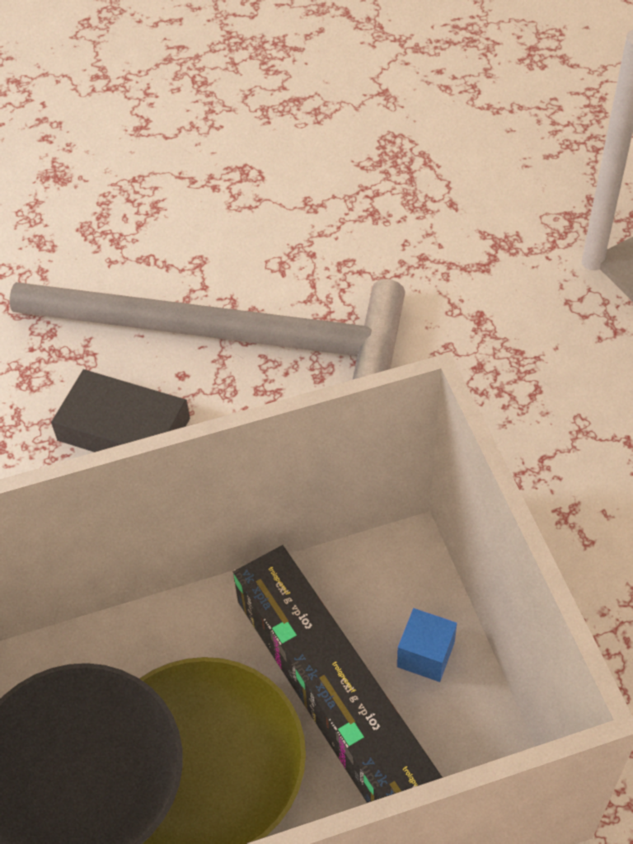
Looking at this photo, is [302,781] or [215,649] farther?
[215,649]

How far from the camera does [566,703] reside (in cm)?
73.4

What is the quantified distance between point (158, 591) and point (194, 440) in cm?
16.8

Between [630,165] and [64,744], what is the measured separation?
0.689 metres

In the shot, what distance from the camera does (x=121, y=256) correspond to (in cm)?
108.8

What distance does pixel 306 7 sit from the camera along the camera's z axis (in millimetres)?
1273

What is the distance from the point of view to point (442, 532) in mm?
913

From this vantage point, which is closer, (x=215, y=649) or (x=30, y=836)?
(x=30, y=836)

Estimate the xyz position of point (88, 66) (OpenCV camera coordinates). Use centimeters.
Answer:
(-21.6, -33.8, 123.2)

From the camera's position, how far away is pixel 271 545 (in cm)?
89.7

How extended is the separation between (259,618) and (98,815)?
16.0cm

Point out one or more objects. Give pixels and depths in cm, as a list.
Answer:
- block (426, 644): 83.7 cm

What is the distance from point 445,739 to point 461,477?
0.169 metres

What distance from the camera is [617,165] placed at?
3.177 ft

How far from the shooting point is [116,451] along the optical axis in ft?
2.515

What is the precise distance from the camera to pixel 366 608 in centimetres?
88.7

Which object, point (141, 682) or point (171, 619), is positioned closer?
point (141, 682)

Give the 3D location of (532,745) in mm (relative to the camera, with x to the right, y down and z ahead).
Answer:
(138, 206, 828)
